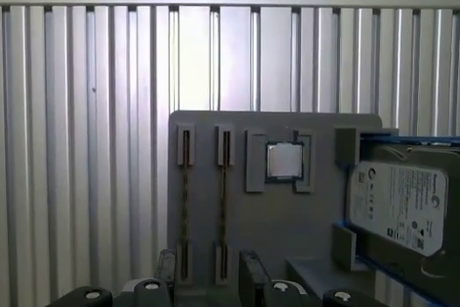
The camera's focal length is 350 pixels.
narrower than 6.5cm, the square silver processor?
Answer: yep
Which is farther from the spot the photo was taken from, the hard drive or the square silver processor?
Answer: the square silver processor
